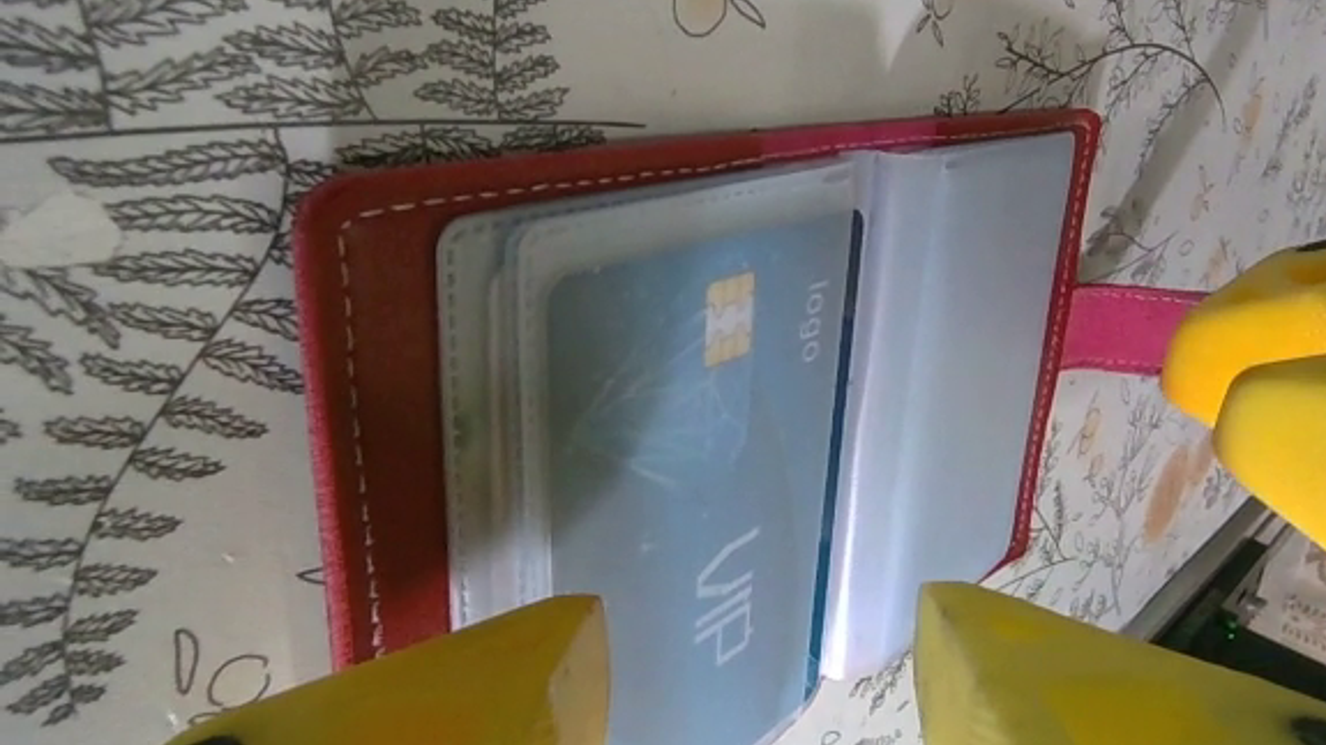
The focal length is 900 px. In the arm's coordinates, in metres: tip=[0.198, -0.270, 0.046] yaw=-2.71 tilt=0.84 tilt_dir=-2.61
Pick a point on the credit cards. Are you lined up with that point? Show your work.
Credit cards: pixel (692, 441)
Spot straight below the gripper: (626, 548)
Error right in the picture ≈ 0.012 m
Error up in the picture ≈ 0.010 m
Picture right, in the arm's axes = (cos(yaw), sin(yaw)) = (cos(-2.71), sin(-2.71)) = (-0.908, -0.418)
Picture up, in the arm's axes = (-sin(yaw), cos(yaw)) = (0.418, -0.908)
Move = error right · picture right + error up · picture up = 0.012 · (-0.908, -0.418) + 0.010 · (0.418, -0.908) = (-0.007, -0.014) m
New position = tip + move = (0.198, -0.270) + (-0.007, -0.014) = (0.191, -0.284) m
Distance to move = √((-0.007)² + (-0.014)²) = 0.016 m
Lined up (within 0.02 m)? 0.016 < 0.02, so yes
